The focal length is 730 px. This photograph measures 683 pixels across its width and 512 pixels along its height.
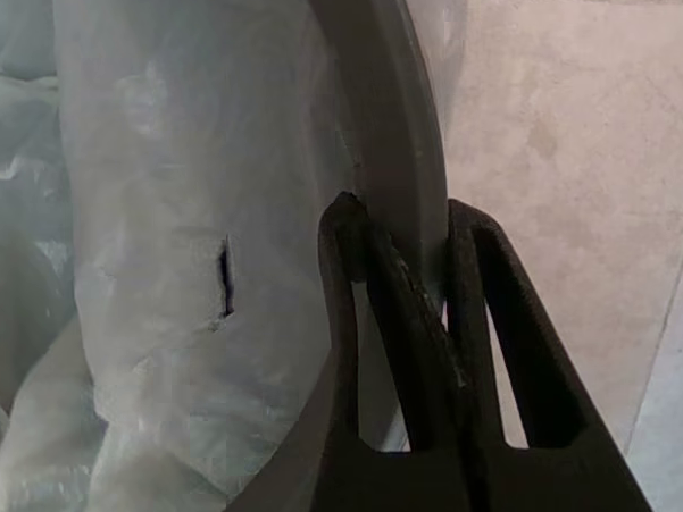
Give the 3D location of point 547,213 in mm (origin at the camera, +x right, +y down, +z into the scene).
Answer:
(129, -26, 450)

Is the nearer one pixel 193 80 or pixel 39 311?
pixel 193 80

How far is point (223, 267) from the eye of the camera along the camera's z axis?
169 mm

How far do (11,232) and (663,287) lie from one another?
0.416 meters

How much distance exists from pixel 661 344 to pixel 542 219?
149mm

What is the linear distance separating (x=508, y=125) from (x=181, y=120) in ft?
0.951

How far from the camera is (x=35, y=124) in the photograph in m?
0.216

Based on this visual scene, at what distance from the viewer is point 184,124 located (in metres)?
0.165

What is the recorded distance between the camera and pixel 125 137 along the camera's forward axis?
0.559 feet

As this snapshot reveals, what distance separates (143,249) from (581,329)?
39.2cm

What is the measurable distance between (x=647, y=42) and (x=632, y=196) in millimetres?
97

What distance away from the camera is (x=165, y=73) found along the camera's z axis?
0.163 meters

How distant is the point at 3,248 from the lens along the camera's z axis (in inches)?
8.86

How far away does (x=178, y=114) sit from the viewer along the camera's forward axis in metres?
0.165

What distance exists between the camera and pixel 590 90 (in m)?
0.414

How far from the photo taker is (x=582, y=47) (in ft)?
1.313

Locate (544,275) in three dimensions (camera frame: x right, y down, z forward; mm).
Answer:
(134, 13, 471)

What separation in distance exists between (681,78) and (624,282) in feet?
0.454

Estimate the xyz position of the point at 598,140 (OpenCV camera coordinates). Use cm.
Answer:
(15.4, -6.9, 43.0)
